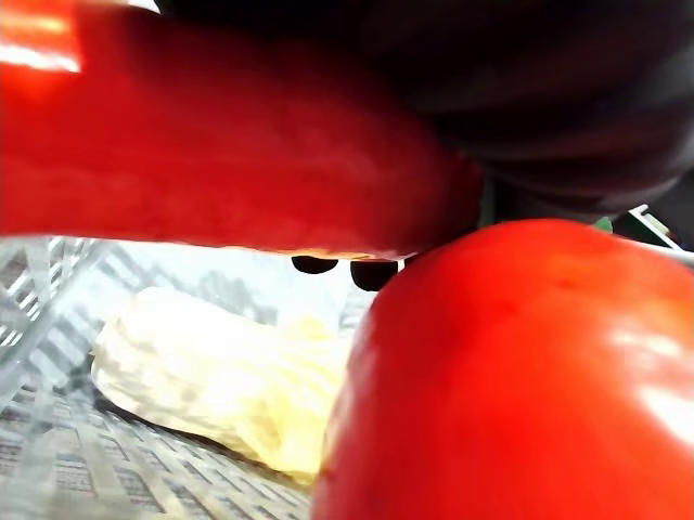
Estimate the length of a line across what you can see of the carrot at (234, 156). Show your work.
True span ≈ 3.7 cm
Edge pixels: (229, 245), (242, 38)
Span in pixels = √((242 - 229)² + (245 - 38)²) = 207 px
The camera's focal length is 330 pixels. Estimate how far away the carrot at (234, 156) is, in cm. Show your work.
Distance from the camera = focal length × true span / span in pixels = 330 × 3.7 / 207 = 5.9 cm
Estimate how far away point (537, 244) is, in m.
0.07
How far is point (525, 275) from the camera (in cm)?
6.1
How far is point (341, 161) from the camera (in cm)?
6.3
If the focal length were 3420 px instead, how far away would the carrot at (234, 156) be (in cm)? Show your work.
Distance from the camera = focal length × true span / span in pixels = 3420 × 3.7 / 207 = 61.1 cm
